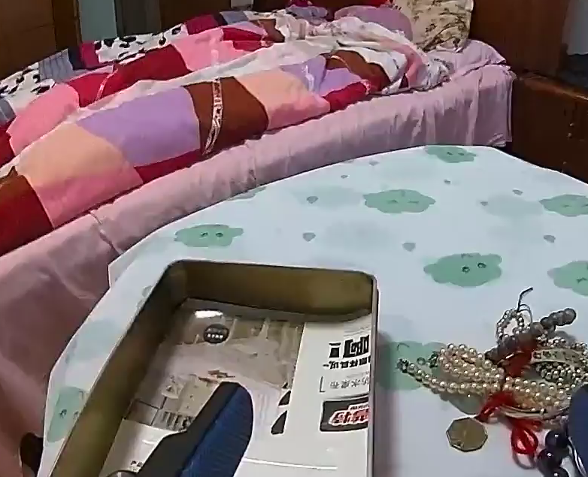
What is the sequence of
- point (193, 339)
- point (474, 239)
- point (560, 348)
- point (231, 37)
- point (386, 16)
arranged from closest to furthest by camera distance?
1. point (560, 348)
2. point (193, 339)
3. point (474, 239)
4. point (231, 37)
5. point (386, 16)

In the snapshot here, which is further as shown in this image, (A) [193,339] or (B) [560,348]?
(A) [193,339]

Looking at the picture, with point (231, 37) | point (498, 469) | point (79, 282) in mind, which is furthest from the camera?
point (231, 37)

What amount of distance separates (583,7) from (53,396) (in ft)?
6.816

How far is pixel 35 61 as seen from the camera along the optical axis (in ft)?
8.610

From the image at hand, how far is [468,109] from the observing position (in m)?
1.406

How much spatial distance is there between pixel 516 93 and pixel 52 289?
1601 mm

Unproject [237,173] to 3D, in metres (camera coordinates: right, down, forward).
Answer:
(-0.123, -0.138, 0.982)

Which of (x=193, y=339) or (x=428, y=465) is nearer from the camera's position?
(x=428, y=465)

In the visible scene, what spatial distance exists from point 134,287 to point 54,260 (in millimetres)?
494

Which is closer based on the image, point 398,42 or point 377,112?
point 377,112

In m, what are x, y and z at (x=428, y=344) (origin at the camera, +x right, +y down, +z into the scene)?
(0.089, 0.072, 0.298)

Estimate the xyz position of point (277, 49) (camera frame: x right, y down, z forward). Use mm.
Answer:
(-73, -580, 1351)

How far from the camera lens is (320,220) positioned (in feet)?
1.443

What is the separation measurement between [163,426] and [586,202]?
1.457 ft

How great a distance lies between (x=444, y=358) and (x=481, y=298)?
0.275 ft

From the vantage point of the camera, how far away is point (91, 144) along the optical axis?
86.1cm

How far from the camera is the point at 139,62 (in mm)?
1179

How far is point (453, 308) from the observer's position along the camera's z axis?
0.325 meters

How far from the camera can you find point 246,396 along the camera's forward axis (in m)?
0.115

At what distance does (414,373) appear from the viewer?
0.904 feet

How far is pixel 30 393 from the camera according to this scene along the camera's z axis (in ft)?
2.501

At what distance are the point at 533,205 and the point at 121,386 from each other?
1.330 feet
